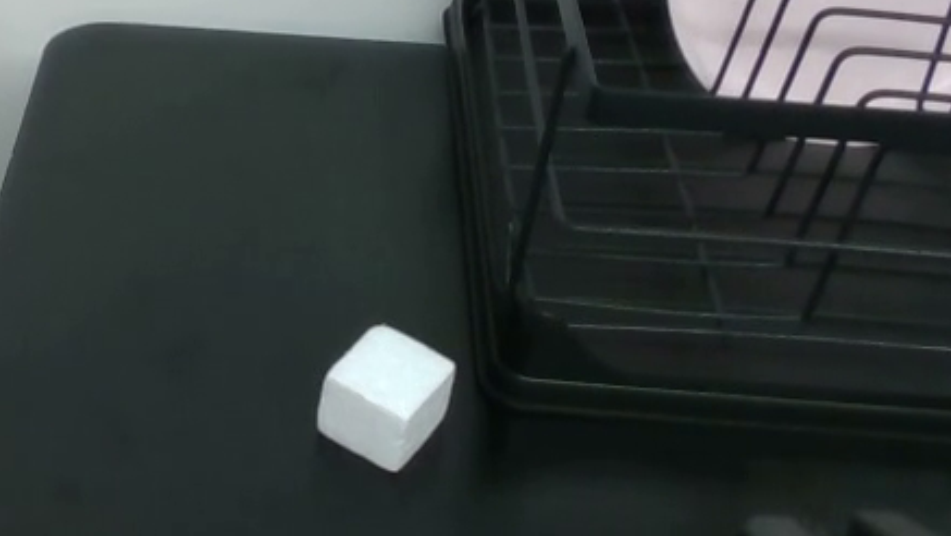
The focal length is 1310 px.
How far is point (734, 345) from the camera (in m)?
0.531
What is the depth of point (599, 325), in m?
0.525
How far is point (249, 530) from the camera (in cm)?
46.0
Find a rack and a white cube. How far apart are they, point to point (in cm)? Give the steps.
Rack: pixel (743, 251), depth ≈ 58.5 cm
White cube: pixel (384, 402), depth ≈ 47.8 cm
Offset in the image plane ≈ 17.4 cm
Depth offset = 58.5 - 47.8 = 10.7 cm
Distance = √(offset in the image plane² + depth offset²) = √(17.4² + 10.7²) = 20.4 cm
